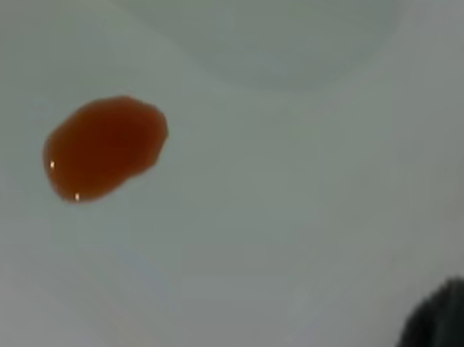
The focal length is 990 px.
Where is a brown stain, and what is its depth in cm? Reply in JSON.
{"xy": [107, 144], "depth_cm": 30.7}
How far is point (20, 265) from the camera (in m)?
0.293
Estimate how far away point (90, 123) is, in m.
0.311
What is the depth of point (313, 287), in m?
0.281
